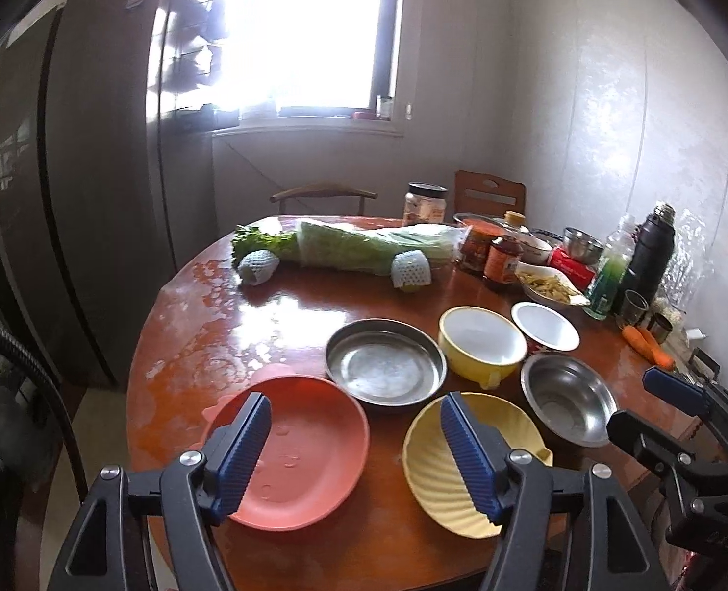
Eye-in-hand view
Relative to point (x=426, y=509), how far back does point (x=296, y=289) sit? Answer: Point (x=296, y=289) is farther by 11.7in.
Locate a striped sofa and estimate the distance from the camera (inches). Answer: I don't see the striped sofa anywhere in the frame.
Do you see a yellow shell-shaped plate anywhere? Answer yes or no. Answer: Yes
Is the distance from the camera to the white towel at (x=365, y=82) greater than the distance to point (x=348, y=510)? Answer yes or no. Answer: I can't spot any white towel.
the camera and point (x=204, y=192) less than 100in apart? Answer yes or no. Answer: Yes
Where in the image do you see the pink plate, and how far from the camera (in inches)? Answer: (x=308, y=456), 9.0in
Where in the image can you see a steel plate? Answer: (x=386, y=362)
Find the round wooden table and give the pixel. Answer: (x=283, y=319)
